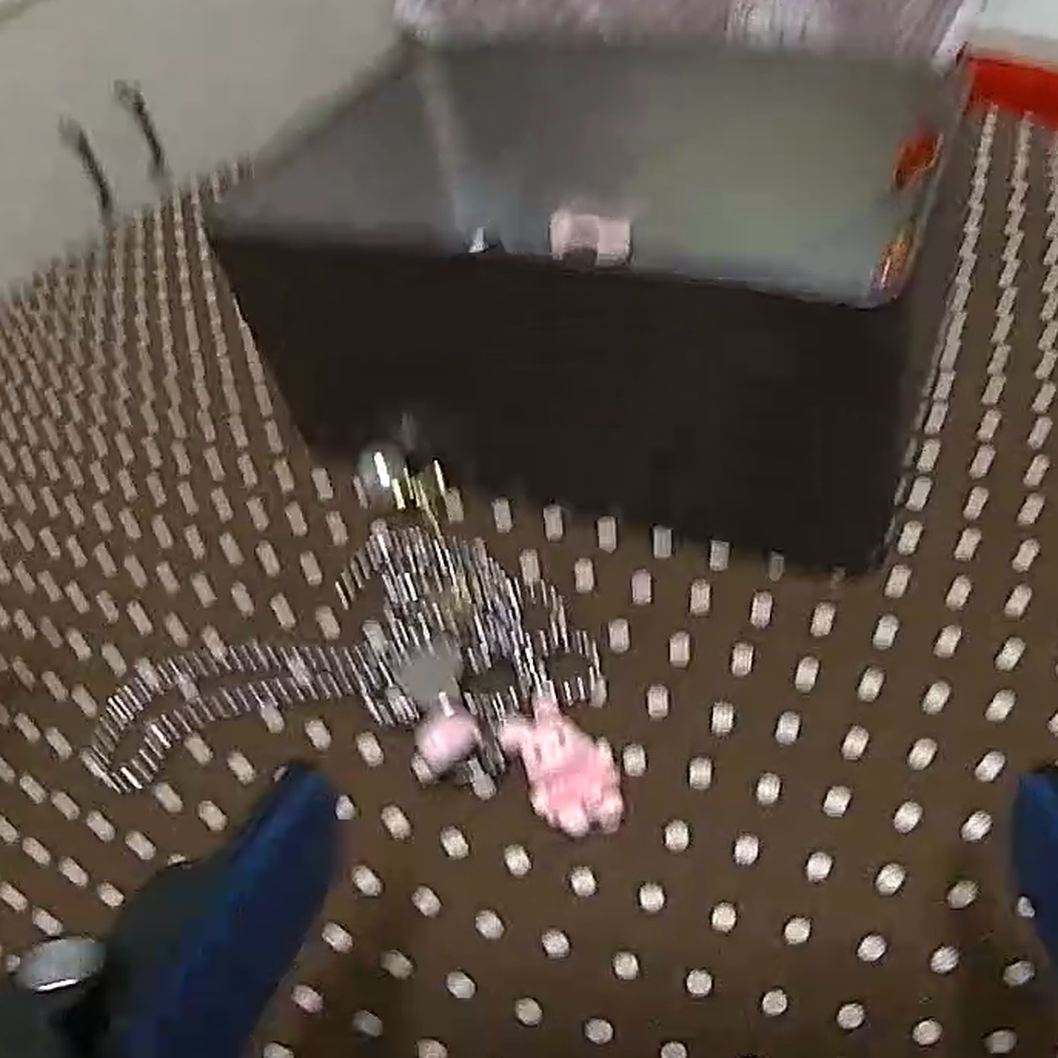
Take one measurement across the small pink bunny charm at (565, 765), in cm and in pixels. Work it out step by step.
Actual size: about 2.3 cm
Opposite edges: (535, 710), (599, 828)
Size in pixels = sqrt((599 - 535)^2 + (828 - 710)^2) = 134 px
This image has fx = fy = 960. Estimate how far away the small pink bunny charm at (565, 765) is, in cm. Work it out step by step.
Depth = focal length * actual size / size in pixels = 960 * 2.3 / 134 = 16.5 cm
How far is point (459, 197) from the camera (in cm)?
25.5
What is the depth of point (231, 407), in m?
0.24
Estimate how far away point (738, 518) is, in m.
0.18
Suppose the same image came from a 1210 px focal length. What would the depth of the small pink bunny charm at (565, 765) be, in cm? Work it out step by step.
Depth = focal length * actual size / size in pixels = 1210 * 2.3 / 134 = 20.8 cm
